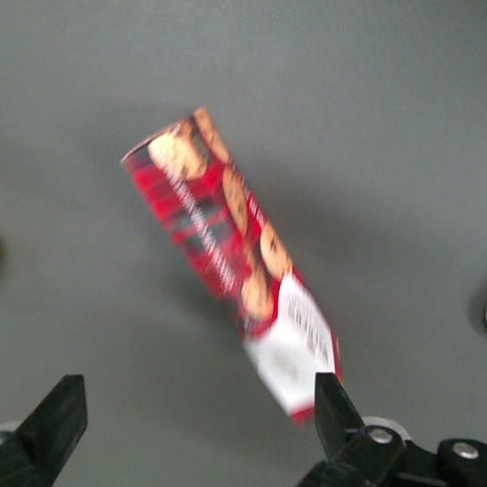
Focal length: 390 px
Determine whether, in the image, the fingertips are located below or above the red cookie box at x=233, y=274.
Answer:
Below.
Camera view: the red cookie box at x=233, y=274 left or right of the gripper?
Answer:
Right.
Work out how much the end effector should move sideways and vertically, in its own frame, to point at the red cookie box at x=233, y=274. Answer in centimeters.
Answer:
Right 1.8 centimeters, up 2.2 centimeters.
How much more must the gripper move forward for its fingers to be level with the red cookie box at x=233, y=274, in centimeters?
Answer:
8.9 centimeters.
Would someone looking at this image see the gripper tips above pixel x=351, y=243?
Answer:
No.
